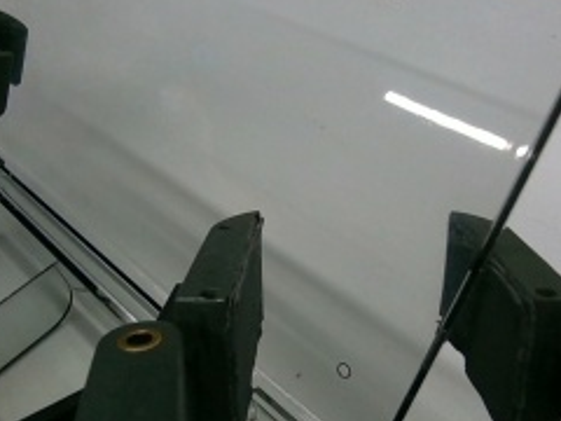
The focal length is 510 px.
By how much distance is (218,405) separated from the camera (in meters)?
0.069

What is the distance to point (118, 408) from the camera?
0.184ft

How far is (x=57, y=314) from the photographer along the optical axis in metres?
0.179

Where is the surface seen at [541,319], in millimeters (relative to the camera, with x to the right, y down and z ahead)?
(35, 15, 66)

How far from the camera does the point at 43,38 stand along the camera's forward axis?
0.590ft

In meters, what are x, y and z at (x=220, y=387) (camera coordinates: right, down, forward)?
(-0.008, 0.024, 0.069)

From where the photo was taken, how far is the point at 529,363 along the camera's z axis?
6.7cm

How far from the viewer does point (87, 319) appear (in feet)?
0.592

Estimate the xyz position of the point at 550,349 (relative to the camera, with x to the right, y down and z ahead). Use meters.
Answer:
(0.037, 0.019, 0.067)

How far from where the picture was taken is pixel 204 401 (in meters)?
0.069

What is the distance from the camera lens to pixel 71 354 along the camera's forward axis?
17.2cm

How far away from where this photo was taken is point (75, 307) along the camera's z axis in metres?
0.184
